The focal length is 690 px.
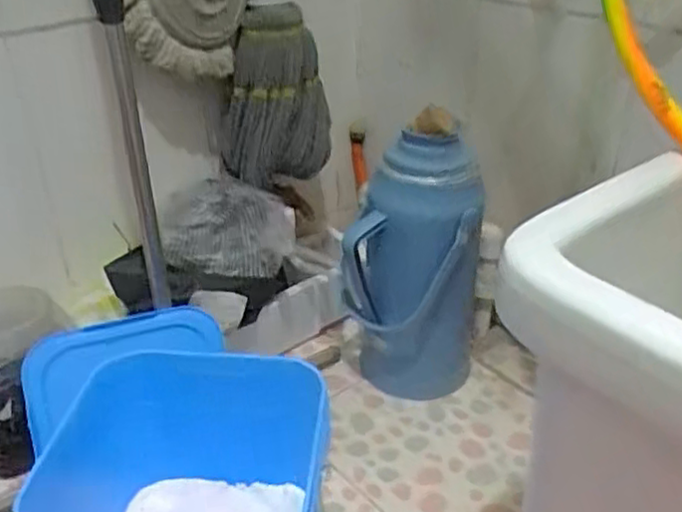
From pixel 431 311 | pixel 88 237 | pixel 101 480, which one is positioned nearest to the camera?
pixel 101 480

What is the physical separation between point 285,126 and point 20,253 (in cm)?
44.9

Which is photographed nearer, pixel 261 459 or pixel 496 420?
pixel 261 459

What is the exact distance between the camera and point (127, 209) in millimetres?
1035

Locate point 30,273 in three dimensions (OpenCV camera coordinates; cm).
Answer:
(-48.3, 2.7, 107.7)

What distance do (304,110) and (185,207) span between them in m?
0.22

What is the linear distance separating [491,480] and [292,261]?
1.387ft

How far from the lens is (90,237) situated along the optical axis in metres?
1.05

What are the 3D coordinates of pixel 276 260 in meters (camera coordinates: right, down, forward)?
(-0.095, 0.007, 1.012)

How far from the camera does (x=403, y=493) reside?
0.86m

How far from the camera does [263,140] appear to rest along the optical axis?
103.9cm

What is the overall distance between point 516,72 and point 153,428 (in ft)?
2.42

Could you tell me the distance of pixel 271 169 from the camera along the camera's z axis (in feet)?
3.73

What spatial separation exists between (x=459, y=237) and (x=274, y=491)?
0.38 metres

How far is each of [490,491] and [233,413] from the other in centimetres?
33.6

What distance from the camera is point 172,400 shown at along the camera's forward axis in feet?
2.47

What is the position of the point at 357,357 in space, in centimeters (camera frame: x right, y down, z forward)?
(2.8, 16.5, 112.7)

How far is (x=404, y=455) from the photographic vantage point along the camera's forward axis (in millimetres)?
923

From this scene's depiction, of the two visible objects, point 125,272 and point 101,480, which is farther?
point 125,272

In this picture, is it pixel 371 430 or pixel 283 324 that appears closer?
pixel 371 430

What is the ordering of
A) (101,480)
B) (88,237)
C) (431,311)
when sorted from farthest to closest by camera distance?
(88,237)
(431,311)
(101,480)

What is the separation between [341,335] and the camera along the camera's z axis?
3.746ft

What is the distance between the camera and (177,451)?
78.5 cm
